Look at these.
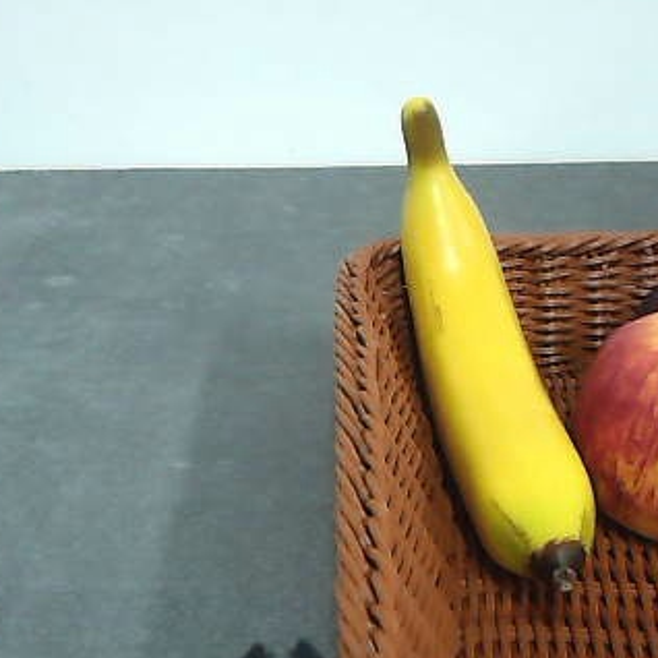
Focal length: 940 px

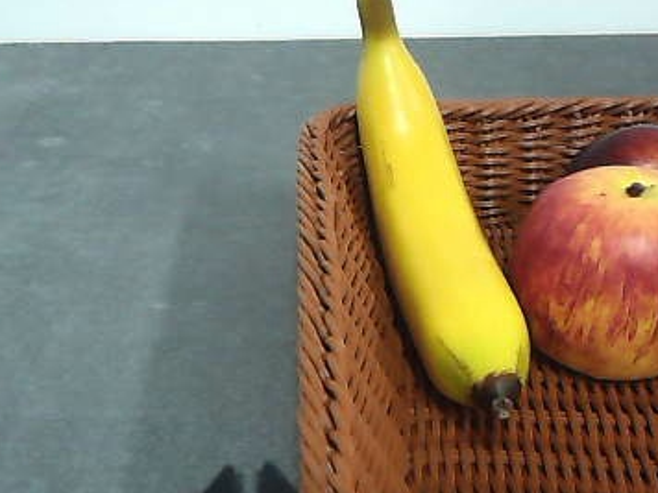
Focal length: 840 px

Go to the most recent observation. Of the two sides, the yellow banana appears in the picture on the right.
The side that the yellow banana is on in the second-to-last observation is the right.
